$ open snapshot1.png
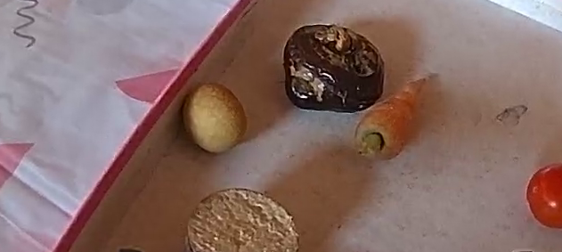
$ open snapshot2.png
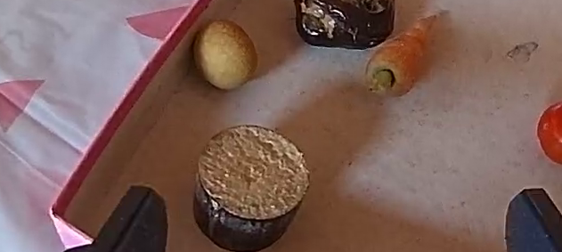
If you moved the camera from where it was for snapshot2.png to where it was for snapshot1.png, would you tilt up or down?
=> Up.
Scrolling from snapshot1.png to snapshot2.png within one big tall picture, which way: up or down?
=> Down.
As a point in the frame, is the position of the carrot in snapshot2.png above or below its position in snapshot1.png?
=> Above.
